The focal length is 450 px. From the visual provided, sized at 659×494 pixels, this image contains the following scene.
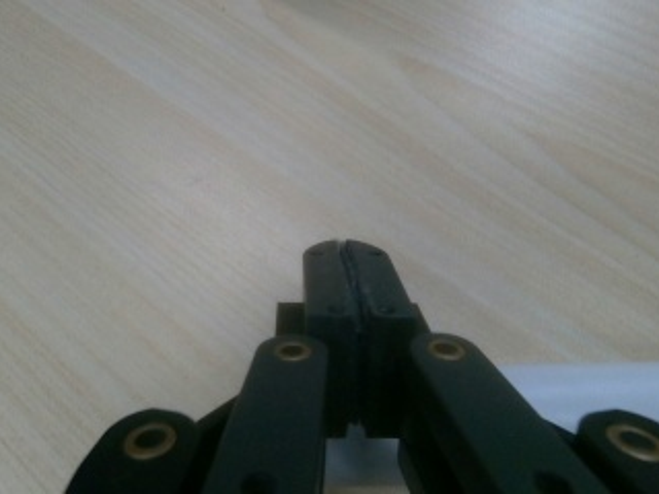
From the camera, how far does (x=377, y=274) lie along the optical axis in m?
0.091

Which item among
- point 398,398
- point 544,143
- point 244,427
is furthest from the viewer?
point 544,143

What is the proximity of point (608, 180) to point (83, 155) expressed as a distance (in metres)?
0.175

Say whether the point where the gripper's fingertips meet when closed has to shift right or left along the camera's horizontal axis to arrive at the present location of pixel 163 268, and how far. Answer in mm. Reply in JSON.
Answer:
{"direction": "left", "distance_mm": 52}

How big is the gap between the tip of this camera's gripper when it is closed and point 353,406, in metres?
0.040

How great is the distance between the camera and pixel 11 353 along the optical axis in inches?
4.79

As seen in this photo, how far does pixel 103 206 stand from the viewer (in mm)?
140

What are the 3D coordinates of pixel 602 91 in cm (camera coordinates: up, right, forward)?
(5.5, 9.7, 16.5)

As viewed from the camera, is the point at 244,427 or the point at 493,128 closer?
the point at 244,427

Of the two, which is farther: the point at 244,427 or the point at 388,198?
the point at 388,198

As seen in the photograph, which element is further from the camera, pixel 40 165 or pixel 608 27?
pixel 608 27

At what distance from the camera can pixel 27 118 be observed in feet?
0.498

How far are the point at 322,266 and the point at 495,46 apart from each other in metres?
0.128

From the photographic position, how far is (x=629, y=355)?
13.0 centimetres

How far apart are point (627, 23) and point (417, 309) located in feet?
0.543

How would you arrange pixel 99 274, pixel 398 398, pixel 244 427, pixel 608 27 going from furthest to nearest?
pixel 608 27
pixel 99 274
pixel 398 398
pixel 244 427

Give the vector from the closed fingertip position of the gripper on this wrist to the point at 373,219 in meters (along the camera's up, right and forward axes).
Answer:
(0.015, 0.012, 0.030)

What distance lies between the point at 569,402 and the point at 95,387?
11.7cm

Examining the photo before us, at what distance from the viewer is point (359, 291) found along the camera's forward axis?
0.087m

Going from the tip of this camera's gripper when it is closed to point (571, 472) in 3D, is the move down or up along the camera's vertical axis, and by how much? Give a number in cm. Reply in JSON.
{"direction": "down", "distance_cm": 1.8}

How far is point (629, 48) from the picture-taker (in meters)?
0.173

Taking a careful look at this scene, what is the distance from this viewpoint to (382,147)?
15.2cm

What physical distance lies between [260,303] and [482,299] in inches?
2.56

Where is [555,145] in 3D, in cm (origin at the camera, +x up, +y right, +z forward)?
(3.4, 7.6, 15.5)

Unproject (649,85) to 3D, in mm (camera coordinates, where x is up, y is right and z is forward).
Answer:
(58, 114, 166)

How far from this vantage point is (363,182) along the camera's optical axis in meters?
0.147

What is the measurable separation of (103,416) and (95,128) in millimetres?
96
